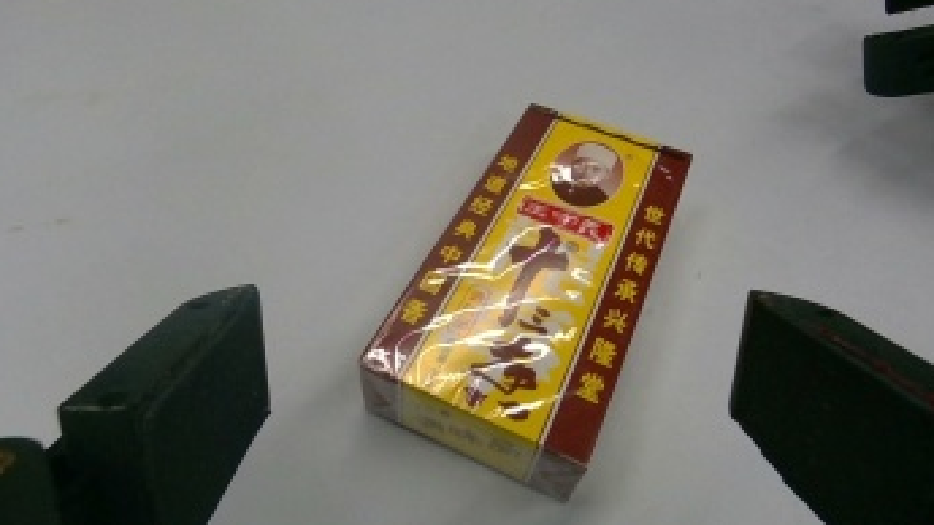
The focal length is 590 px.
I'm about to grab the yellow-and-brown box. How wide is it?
2.2 inches
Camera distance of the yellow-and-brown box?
5.8 inches
